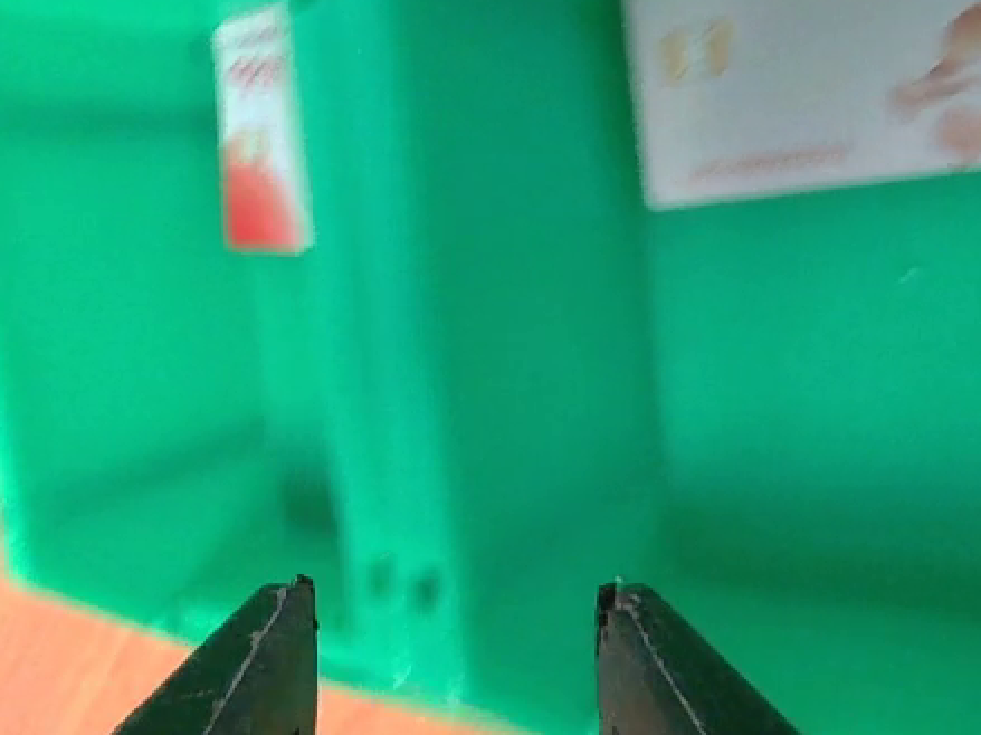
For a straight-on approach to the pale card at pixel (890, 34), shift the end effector 69 mm right and 52 mm up.
